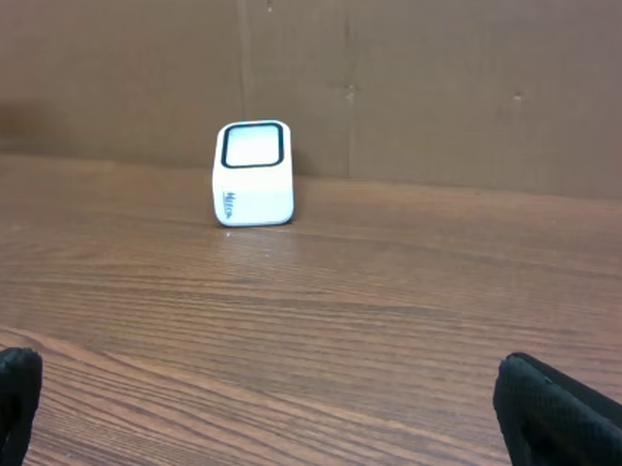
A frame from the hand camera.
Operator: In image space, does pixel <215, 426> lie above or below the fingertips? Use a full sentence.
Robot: Pixel <215, 426> appears below the fingertips in the image.
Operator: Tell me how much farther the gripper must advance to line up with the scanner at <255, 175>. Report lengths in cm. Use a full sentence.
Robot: The along-axis distance from the fingertips to the scanner at <255, 175> works out to 41.8 centimetres.
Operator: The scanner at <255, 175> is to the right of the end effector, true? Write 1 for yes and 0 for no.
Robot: 0
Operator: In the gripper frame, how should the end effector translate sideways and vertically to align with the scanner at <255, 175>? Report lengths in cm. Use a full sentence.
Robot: To line the gripper up with the scanner at <255, 175> in its own frame, it should move 1.9 centimetres left and 12.2 centimetres down.
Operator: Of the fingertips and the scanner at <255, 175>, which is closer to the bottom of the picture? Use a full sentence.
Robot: The fingertips are closer to the bottom edge than the scanner at <255, 175>.
